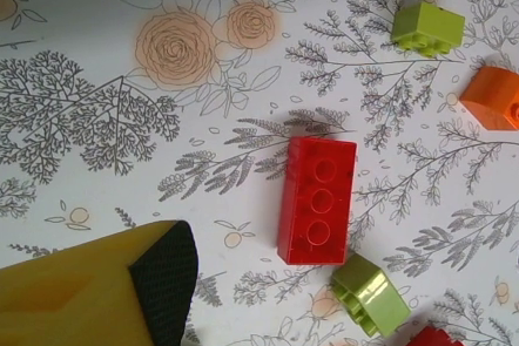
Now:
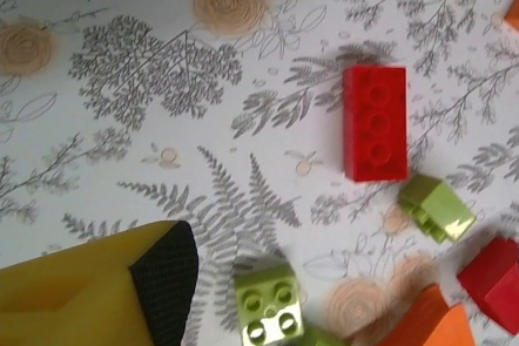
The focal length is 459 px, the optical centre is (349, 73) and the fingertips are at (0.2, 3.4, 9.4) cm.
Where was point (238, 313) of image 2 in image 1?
out of view
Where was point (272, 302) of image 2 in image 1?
out of view
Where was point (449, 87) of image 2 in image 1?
[397, 164]
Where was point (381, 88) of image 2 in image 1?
[328, 163]
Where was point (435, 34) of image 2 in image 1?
[389, 108]
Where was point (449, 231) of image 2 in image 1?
[381, 325]
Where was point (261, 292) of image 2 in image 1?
out of view
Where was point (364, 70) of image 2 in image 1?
[313, 142]
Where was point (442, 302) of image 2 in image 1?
out of view
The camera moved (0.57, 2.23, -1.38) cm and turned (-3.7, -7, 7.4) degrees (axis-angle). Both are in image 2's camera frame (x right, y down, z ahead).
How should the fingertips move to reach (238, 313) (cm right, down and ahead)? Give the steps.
Match in image 1: out of view, so can't triangulate
Depth ~ 22.9 cm
Right of the camera = (x - centre x) * depth / focal length = (238 - 349) * 22.9 / 459 = -5.5 cm
Down from the camera = (y - centre y) * depth / focal length = (313 - 73) * 22.9 / 459 = 12.0 cm
Offset = (right, down, depth) - fingertips = (-5.5, 12.0, 22.9) - (0.2, 3.4, 9.4) = (-5.7, 8.6, 13.5) cm
Between the fingers? no
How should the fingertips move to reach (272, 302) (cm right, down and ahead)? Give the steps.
Match in image 1: out of view, so can't triangulate
Depth ~ 23.3 cm
Right of the camera ~ -3.9 cm
Down from the camera ~ 11.8 cm
Offset = (right, down, depth) - fingertips = (-3.9, 11.8, 23.3) - (0.2, 3.4, 9.4) = (-4.1, 8.4, 13.9) cm
Between the fingers? no
